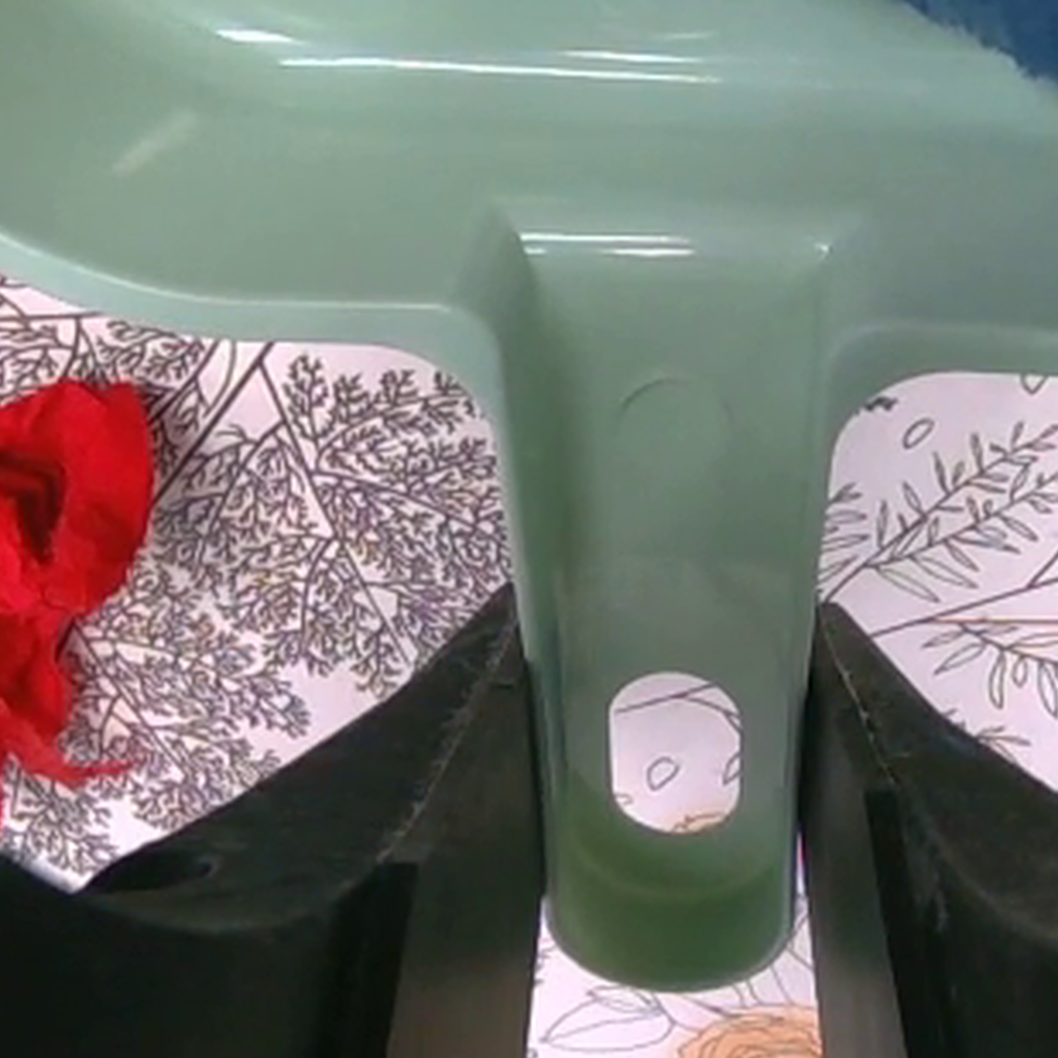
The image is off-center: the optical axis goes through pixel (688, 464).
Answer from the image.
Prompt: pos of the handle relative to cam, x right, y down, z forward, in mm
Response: (-2, -7, 109)

